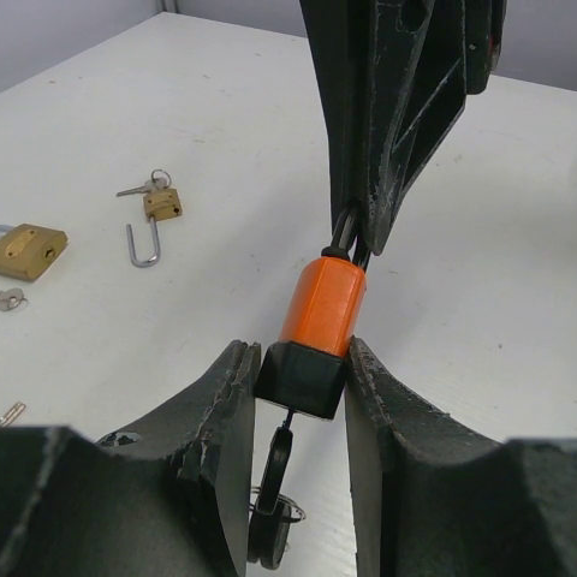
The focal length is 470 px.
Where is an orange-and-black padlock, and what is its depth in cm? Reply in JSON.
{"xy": [303, 375], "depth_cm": 11.7}
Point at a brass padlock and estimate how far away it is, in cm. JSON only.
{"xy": [28, 249], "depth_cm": 35.7}
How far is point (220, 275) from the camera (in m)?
0.359
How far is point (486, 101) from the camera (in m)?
0.534
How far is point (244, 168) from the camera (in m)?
0.451
